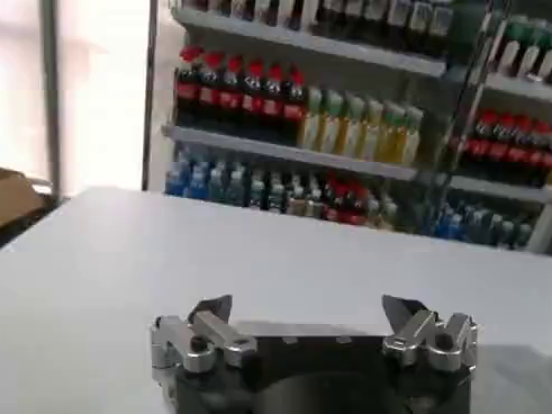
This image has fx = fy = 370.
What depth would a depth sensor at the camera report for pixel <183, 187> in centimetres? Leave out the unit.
132
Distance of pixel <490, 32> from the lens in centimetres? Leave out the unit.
105
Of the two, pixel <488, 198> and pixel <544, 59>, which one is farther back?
pixel <488, 198>
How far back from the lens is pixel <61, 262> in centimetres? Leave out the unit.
36
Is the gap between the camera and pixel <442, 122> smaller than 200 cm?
Yes
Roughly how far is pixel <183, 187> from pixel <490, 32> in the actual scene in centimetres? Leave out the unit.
107
